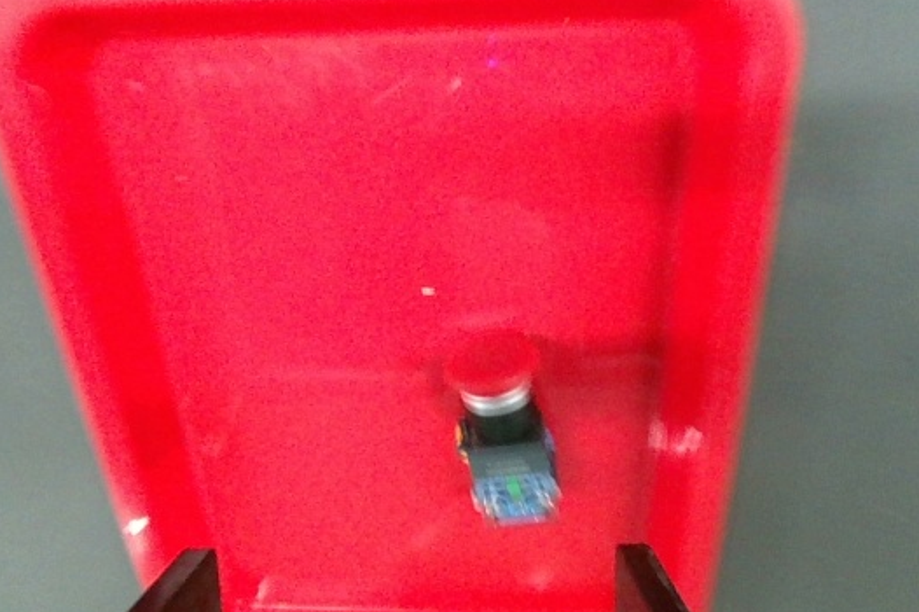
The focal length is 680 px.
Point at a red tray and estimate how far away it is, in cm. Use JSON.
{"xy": [296, 170], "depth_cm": 26.1}
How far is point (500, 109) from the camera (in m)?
0.247
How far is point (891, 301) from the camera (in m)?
0.272
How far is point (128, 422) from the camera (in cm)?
29.3
